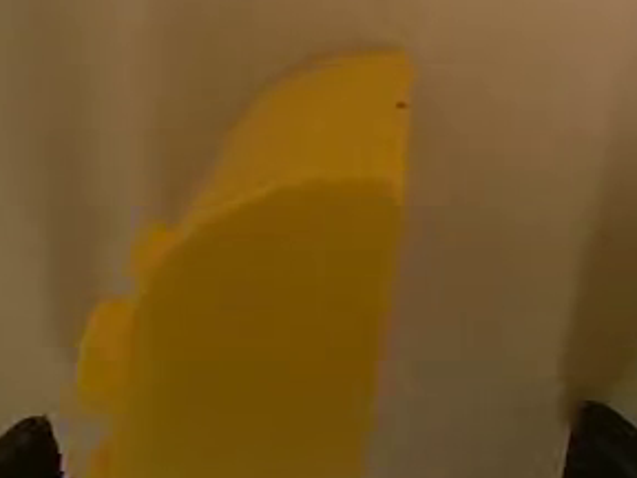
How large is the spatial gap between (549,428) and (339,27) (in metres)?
0.05

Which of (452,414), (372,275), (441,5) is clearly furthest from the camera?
(452,414)

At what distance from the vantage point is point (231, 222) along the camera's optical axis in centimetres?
6.3

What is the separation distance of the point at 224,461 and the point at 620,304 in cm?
5.0

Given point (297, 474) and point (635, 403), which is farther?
point (635, 403)

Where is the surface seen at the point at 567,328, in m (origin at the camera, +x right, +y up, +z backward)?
(0.028, -0.010, -0.100)

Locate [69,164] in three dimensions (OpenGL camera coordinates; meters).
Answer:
(-0.029, 0.009, -0.099)

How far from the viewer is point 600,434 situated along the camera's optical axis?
0.286ft

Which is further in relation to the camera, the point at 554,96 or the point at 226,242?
the point at 554,96

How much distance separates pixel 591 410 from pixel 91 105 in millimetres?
63

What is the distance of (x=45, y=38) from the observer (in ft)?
0.30

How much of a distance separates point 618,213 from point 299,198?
0.152ft

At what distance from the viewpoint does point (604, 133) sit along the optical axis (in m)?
0.09

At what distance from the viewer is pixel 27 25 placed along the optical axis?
3.62 inches

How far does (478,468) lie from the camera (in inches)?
4.34

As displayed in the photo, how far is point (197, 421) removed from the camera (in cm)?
7.0

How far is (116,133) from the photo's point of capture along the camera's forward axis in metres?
0.10

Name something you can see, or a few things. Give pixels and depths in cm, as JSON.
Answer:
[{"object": "curved yellow block", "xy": [257, 379], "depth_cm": 6.8}]
